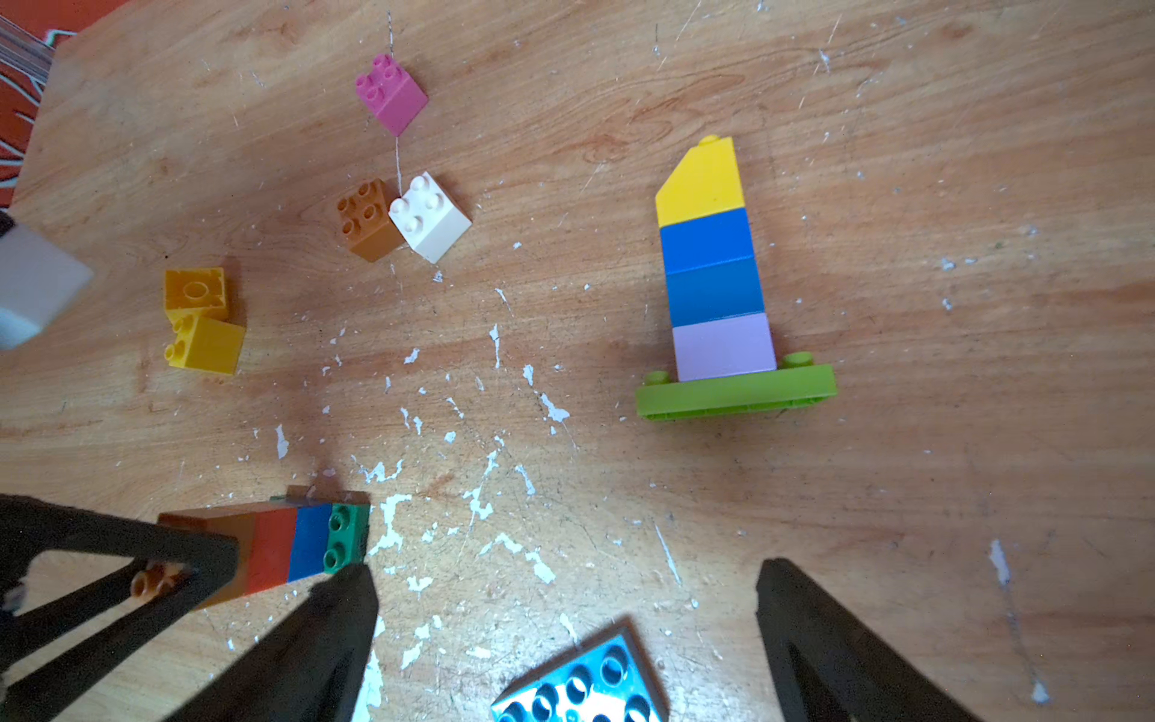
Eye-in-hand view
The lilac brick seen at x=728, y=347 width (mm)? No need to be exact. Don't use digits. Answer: Nineteen millimetres.
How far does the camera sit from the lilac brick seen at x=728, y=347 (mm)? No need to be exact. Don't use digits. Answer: One hundred forty-three millimetres.
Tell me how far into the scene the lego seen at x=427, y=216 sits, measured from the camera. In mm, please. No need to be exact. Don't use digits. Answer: Two hundred eighteen millimetres.
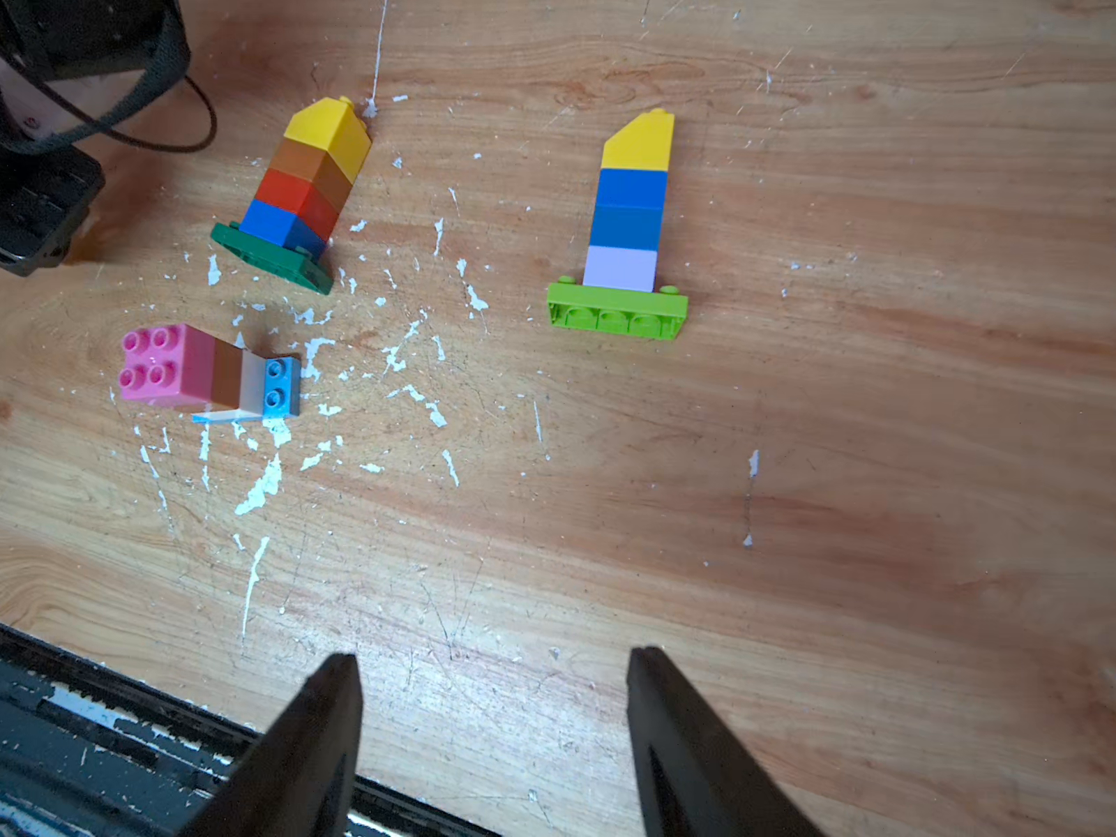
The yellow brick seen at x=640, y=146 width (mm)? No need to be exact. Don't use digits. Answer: Twenty-nine millimetres.
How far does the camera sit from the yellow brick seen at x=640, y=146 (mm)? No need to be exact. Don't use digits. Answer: Two hundred thirty-one millimetres.
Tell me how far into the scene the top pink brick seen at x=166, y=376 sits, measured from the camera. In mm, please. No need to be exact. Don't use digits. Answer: Two hundred eleven millimetres.
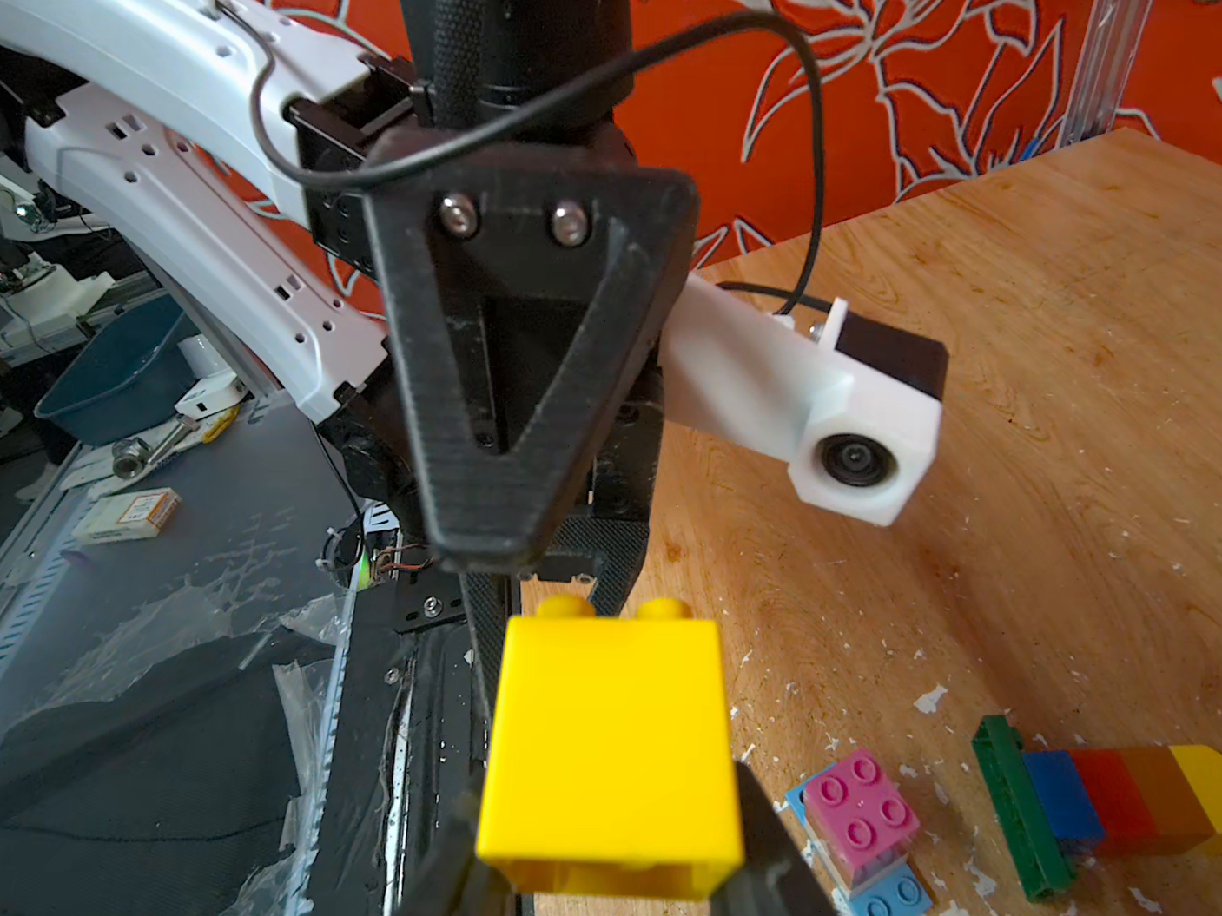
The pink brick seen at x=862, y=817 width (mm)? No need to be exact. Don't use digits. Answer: Thirty-five millimetres.
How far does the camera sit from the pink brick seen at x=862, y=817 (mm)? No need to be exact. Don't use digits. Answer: Two hundred thirty-three millimetres.
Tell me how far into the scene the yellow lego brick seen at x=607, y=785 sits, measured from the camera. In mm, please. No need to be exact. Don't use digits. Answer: Seventy-five millimetres.
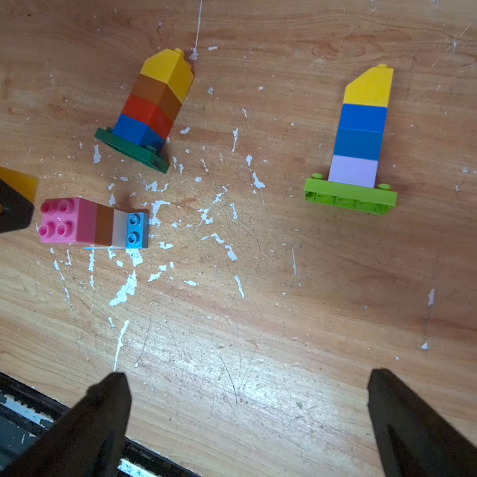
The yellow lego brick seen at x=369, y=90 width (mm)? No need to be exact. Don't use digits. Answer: Twenty-nine millimetres.
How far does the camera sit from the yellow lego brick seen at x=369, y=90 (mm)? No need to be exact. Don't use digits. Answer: Two hundred two millimetres.
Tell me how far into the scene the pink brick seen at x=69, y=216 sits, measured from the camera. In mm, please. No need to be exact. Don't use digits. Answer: Two hundred millimetres.
